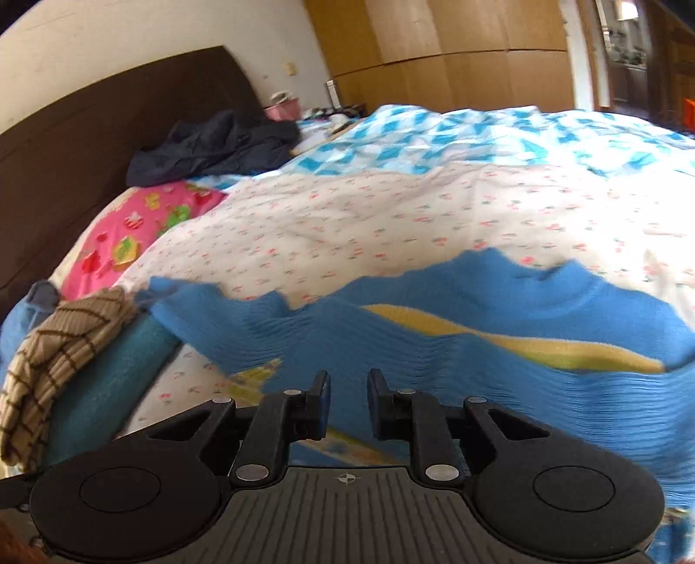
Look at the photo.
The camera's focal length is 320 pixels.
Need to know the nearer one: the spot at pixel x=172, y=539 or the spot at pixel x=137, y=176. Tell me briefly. The spot at pixel x=172, y=539 sits closer.
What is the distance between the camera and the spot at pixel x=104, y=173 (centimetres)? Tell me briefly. About 73.6 cm from the camera.
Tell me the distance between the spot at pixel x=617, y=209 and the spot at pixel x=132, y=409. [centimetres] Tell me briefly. About 60.0 cm apart.
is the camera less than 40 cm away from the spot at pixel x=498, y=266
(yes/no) Yes.
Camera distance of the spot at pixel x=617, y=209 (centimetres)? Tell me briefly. The camera is 28.7 cm from the spot at pixel x=617, y=209.
